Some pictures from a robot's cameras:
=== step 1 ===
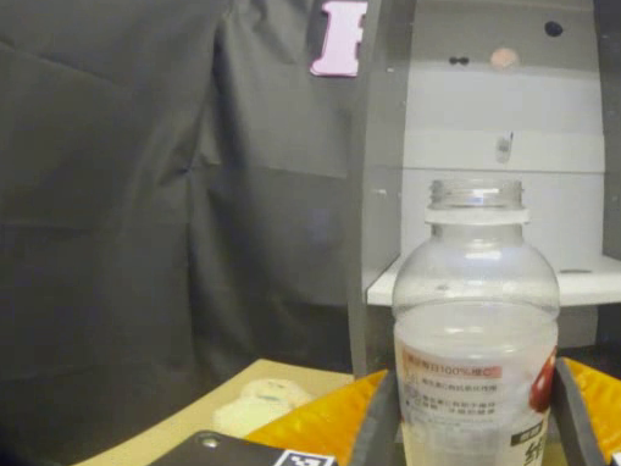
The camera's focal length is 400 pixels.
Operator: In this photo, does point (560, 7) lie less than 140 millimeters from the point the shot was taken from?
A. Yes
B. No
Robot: B.
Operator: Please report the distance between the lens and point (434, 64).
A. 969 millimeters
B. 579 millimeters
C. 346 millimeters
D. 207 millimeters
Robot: C.
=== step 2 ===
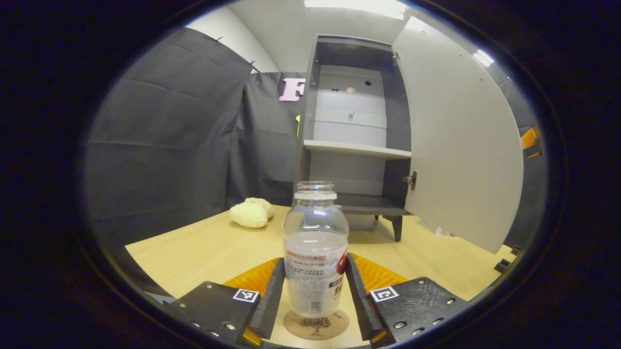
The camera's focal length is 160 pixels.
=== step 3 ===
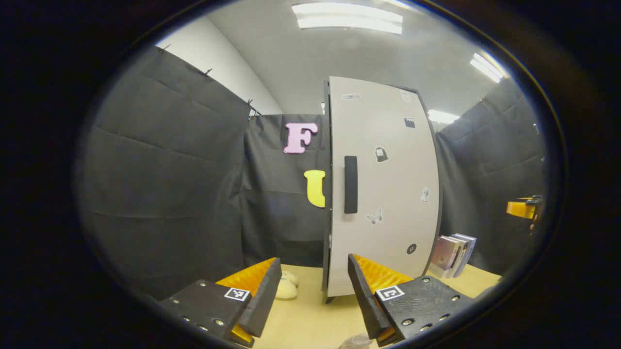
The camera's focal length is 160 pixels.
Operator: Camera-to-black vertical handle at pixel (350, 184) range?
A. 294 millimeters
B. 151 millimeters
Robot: A.
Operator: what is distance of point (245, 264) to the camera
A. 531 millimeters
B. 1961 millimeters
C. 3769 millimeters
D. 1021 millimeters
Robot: D.
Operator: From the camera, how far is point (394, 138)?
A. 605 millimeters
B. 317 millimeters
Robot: B.
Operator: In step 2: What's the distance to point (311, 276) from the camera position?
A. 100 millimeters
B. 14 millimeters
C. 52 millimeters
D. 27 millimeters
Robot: A.
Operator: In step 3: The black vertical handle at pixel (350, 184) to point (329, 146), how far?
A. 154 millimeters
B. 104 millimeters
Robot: B.
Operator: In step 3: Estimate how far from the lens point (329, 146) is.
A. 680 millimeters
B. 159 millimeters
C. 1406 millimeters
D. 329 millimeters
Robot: D.
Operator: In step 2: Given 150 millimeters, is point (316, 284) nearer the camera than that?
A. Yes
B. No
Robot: A.
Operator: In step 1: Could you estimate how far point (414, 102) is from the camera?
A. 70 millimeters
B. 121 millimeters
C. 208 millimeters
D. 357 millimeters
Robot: D.
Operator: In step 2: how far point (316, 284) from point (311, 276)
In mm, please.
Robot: 12 millimeters.
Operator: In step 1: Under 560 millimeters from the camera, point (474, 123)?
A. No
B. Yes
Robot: B.
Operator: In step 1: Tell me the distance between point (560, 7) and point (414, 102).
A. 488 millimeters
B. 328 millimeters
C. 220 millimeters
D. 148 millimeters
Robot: C.
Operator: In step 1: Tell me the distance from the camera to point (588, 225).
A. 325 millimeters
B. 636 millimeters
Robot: A.
